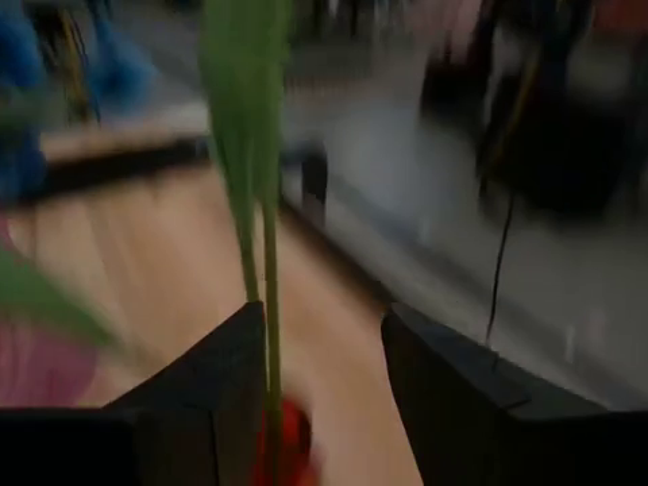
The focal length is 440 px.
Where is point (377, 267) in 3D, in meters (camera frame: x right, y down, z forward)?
(0.044, 0.021, 0.372)

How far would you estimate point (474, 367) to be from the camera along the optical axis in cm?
7.2

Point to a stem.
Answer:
(272,276)

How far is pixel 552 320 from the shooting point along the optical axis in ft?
5.304

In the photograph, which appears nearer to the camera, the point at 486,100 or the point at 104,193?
the point at 104,193

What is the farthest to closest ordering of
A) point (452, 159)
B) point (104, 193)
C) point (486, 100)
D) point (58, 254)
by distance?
point (486, 100) → point (452, 159) → point (104, 193) → point (58, 254)

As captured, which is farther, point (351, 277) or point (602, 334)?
point (602, 334)

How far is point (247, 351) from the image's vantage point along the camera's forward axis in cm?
7.6

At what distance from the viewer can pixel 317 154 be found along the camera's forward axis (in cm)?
50.1

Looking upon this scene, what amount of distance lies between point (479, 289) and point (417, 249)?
296 mm

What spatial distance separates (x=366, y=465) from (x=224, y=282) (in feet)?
0.595

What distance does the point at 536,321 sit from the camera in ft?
5.273

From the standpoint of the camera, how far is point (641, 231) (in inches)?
82.79

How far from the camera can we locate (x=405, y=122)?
9.416 ft

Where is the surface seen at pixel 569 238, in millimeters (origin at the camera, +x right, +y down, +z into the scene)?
(1076, -21, 2017)

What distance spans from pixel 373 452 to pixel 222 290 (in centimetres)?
17.1

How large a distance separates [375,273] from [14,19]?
0.294m

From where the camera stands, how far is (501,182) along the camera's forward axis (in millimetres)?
2211
